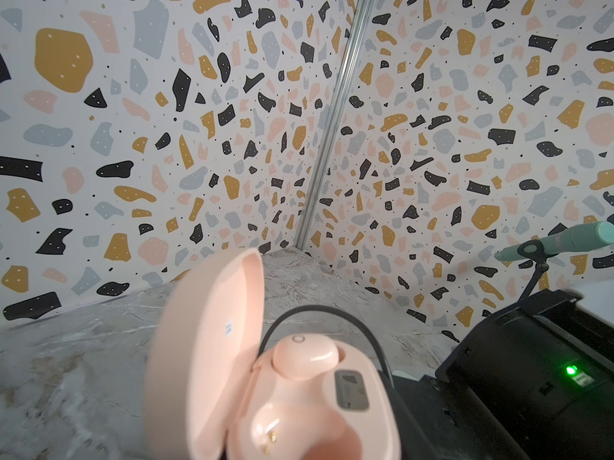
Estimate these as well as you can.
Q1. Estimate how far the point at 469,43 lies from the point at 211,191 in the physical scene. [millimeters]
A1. about 704 mm

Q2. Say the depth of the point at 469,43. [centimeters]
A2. about 64.2 cm

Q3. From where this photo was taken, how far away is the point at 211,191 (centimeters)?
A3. about 56.7 cm

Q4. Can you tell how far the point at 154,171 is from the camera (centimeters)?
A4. about 45.7 cm

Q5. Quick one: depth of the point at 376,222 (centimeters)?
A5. about 80.3 cm

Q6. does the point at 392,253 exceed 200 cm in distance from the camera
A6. no

